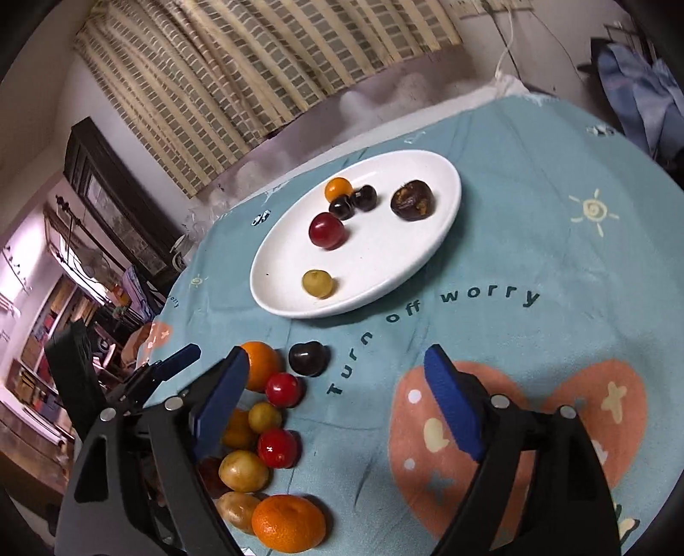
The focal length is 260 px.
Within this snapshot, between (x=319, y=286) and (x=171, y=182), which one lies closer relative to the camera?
(x=319, y=286)

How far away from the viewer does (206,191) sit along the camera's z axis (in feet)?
4.218

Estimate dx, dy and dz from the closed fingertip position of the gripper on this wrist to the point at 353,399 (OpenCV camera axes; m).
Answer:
(0.009, 0.046, 0.038)

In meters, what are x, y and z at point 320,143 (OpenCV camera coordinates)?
(-0.077, -0.583, 1.019)

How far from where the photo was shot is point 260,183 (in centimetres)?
121.6

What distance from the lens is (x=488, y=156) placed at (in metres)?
0.237

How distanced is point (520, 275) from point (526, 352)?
56 millimetres

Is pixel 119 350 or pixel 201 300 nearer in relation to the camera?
pixel 201 300

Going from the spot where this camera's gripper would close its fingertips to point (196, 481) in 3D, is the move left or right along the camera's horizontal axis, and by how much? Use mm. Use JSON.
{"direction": "left", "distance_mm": 34}

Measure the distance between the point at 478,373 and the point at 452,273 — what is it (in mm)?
85

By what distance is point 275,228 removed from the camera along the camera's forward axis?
36.1cm

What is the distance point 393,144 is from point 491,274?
13.43 inches

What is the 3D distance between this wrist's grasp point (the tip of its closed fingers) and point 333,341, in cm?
8.5

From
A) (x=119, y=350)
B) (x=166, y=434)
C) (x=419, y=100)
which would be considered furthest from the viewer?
(x=119, y=350)

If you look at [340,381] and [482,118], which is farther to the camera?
[482,118]

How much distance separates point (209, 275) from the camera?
0.477m

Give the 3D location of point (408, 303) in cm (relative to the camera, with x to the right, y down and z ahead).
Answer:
(5.4, 1.9, 19.6)

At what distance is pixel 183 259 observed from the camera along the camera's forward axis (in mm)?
1023

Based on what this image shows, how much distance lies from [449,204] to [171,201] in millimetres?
1690

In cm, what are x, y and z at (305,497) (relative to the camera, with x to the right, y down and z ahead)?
(-2.3, 14.8, 13.1)

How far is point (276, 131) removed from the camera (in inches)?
34.88

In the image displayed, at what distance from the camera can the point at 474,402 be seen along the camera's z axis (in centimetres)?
7.1

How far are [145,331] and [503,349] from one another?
85.87 inches

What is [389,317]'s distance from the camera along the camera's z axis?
19.6 cm

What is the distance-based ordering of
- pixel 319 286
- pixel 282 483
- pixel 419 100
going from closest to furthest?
1. pixel 282 483
2. pixel 319 286
3. pixel 419 100

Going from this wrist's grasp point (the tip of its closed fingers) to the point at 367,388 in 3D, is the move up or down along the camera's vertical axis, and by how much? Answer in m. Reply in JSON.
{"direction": "down", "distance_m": 0.038}

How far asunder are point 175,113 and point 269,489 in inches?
55.23
